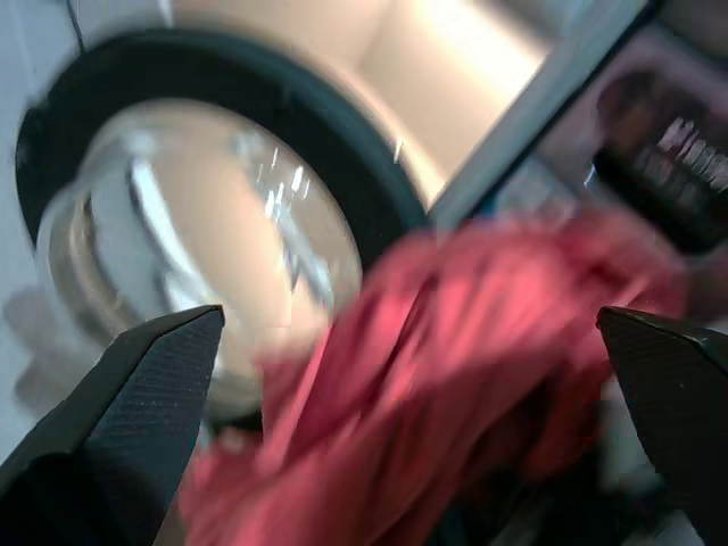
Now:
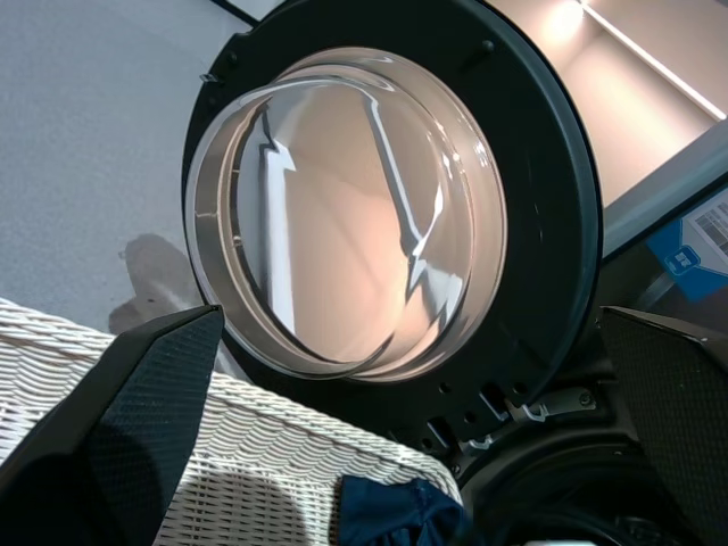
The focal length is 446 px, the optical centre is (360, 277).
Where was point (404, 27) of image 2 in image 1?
[202, 88]
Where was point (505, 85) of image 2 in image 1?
[312, 132]
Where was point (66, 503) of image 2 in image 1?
on the gripper
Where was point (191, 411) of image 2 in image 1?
on the gripper
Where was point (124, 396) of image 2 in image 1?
on the gripper
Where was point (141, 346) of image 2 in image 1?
on the gripper
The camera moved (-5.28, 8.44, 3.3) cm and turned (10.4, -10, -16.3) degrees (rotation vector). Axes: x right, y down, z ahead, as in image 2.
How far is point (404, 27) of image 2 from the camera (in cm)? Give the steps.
Match in image 1: (202, 88)
Lens distortion: small
Without the rotation = (202, 88) rotated by (-10.4, 10, 16.3) degrees = (333, 159)
Disparity in y = 159 - 27 = 132 px
Pixels from centre = 159 - 277 = -118 px
Depth = (focal length * move down - pixels from centre * move ahead) / disparity = (446 * 8.44 - (-118) * 3.3) / 132 = (3764.24 - (-389.4)) / 132 = 4153.64 / 132 = 31.5 cm
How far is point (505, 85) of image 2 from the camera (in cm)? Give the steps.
Match in image 1: (312, 132)
Lens distortion: small
Without the rotation = (312, 132) rotated by (-10.4, 10, 16.3) degrees = (419, 220)
Disparity in y = 220 - 85 = 135 px
Pixels from centre = 220 - 277 = -57 px
Depth = (focal length * move down - pixels from centre * move ahead) / disparity = (446 * 8.44 - (-57) * 3.3) / 135 = (3764.24 - (-188.1)) / 135 = 3952.34 / 135 = 29.3 cm
